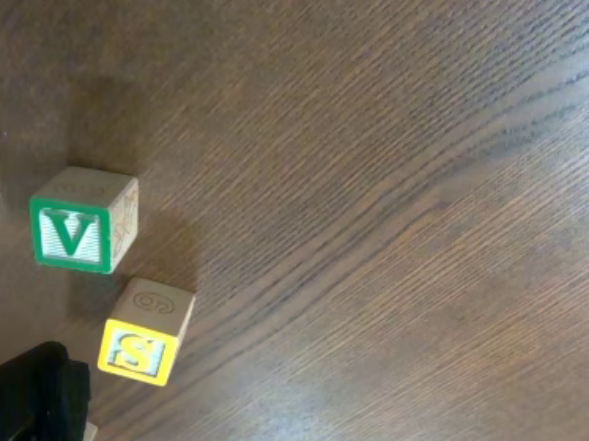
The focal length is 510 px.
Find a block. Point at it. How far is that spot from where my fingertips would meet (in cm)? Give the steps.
Where the fingertips would meet: at (323, 375), depth ≈ 9.5 cm
Block: at (85, 205), depth ≈ 18.8 cm
Forward = object depth - fingertip depth = 18.8 - 9.5 = 9.3 cm
Right of the fingertips ≈ -8.8 cm
Down from the fingertips ≈ -2.8 cm
Total distance = sqrt(forward^2 + right^2 + down^2) = sqrt(9.3^2 + (-8.8)^2 + (-2.8)^2) = 13.1 cm
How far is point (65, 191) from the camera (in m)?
0.19
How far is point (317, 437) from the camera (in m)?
0.28
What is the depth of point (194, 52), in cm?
19.2
